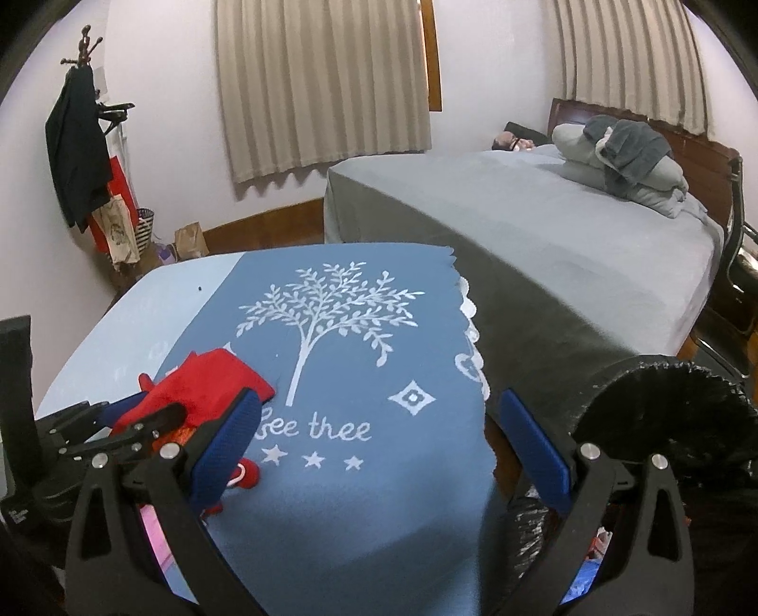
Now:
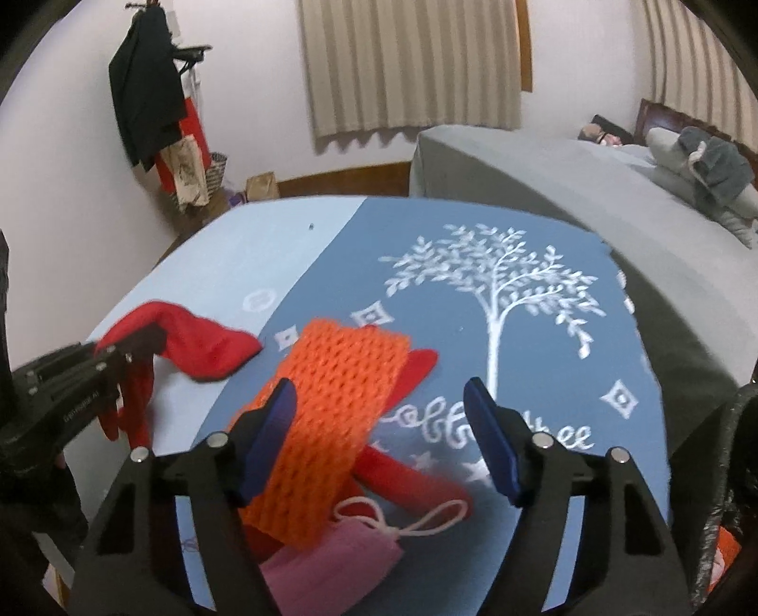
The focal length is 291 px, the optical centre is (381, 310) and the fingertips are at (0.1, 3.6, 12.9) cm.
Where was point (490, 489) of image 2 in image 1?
[277, 468]
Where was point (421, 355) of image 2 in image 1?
[243, 378]
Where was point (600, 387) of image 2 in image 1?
[392, 389]
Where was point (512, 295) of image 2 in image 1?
[329, 322]
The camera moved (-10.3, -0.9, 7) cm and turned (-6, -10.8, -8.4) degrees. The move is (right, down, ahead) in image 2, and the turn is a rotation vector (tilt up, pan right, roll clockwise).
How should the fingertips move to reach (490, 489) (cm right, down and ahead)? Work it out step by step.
Same point in image 1: (277, 468)
Lens distortion: too large to triangulate
Estimated depth ≈ 11.6 cm
Right of the camera ≈ 5.4 cm
Down from the camera ≈ 8.8 cm
From the fingertips = (right, down, depth) − fingertips = (5.4, 8.8, 11.6) − (0.1, 3.6, 12.9) = (5.3, 5.2, -1.3) cm
Between the fingers? no
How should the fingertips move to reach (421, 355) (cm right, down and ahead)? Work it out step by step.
Same point in image 1: (243, 378)
Lens distortion: too large to triangulate
Estimated depth ≈ 17.3 cm
Right of the camera = (x − centre x) × depth ÷ focal length = (421 − 381) × 17.3 ÷ 291 = 2.4 cm
Down from the camera = (y − centre y) × depth ÷ focal length = (355 − 310) × 17.3 ÷ 291 = 2.7 cm
From the fingertips = (right, down, depth) − fingertips = (2.4, 2.7, 17.3) − (0.1, 3.6, 12.9) = (2.3, -0.9, 4.4) cm
Between the fingers? no
